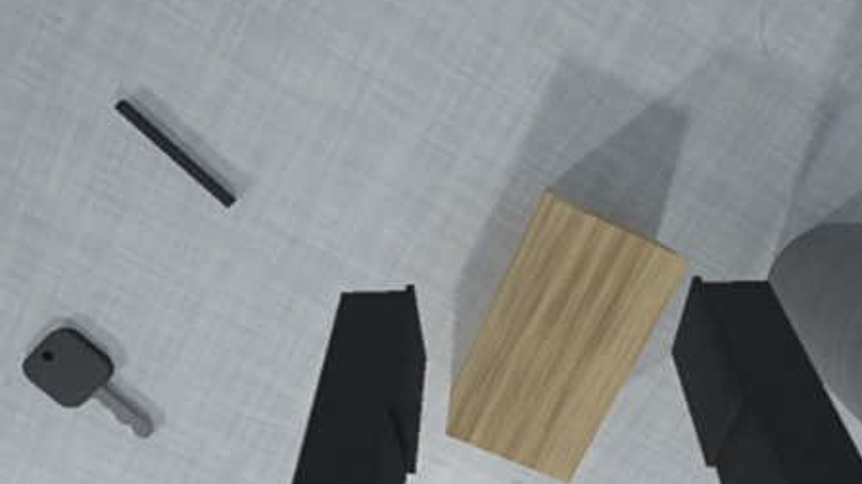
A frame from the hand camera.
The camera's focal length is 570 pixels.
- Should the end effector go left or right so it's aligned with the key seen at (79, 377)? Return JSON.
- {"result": "left"}
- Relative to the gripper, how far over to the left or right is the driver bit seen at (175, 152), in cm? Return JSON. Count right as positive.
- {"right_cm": -11.3}
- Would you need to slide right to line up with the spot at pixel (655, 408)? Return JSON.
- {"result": true}
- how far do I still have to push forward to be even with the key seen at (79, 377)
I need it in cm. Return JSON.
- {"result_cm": 4.6}
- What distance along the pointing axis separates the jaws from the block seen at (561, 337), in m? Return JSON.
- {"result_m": 0.034}
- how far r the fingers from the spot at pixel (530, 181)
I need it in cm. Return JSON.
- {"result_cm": 8.7}
